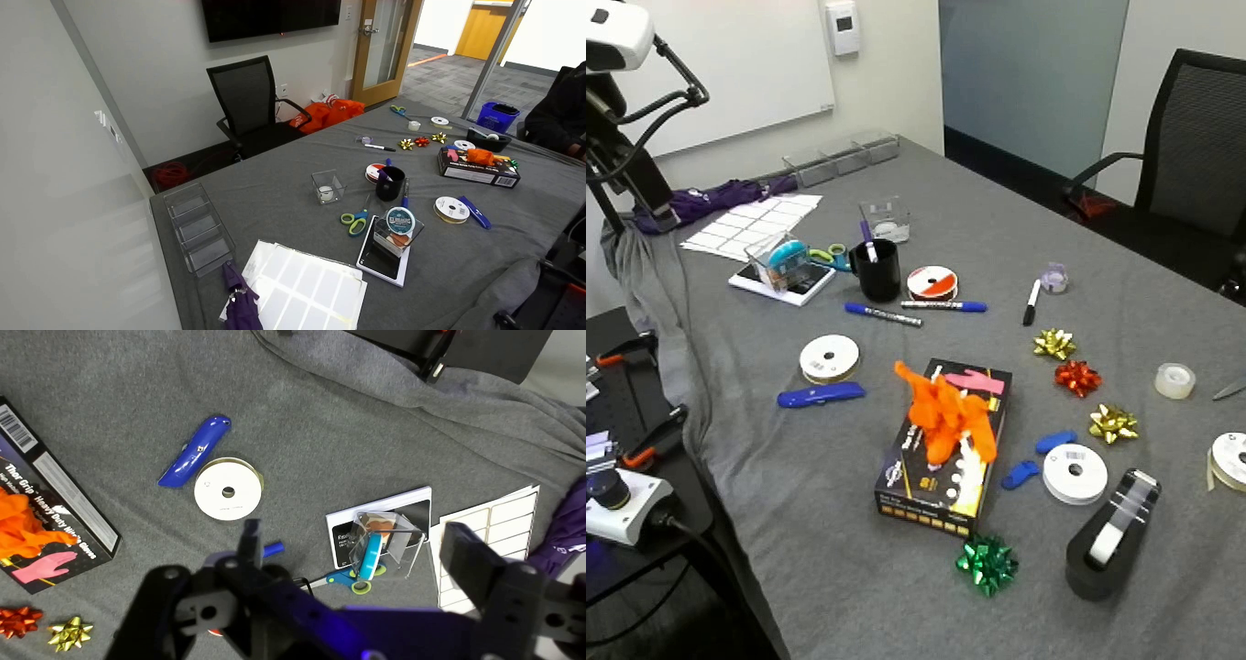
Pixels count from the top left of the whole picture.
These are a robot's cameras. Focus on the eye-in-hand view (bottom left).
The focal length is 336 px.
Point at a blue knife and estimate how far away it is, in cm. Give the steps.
Pixel: (195, 451)
Endpoints: (169, 486), (224, 416)
Size in pixels = √((224 − 169)² + (486 − 416)²) = 89 px
Physical size ≈ 13.6 cm
Distance = focal length × physical size / size in pixels = 336 × 13.6 / 89 = 51.3 cm
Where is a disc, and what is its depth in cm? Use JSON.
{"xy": [215, 497], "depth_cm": 52.0}
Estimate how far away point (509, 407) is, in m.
0.551
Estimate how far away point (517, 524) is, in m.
0.719
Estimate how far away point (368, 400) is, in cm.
51.5
